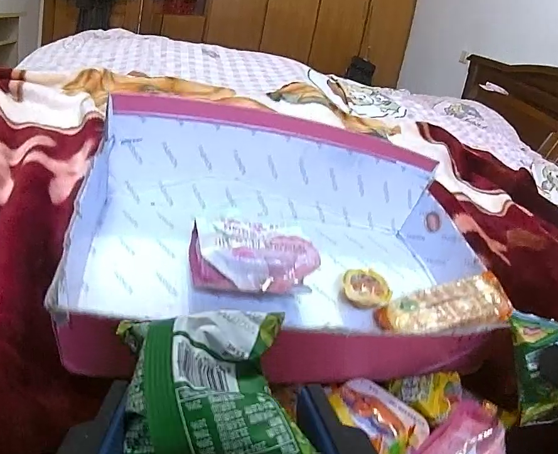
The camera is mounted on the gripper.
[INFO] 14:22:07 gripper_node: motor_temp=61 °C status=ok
Question: Could you check if pixel (501, 105) is closer to the camera than 1m?
Answer: No

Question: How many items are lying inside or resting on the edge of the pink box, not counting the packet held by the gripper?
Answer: Three items

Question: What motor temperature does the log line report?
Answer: 61 °C

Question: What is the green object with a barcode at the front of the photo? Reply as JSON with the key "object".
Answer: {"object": "snack bag"}

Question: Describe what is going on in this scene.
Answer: A gripper is holding a packet in front of an open box on a bed. More wrapped snacks lie in and around the box. Behind it are patterned bedding and wooden cupboard doors.

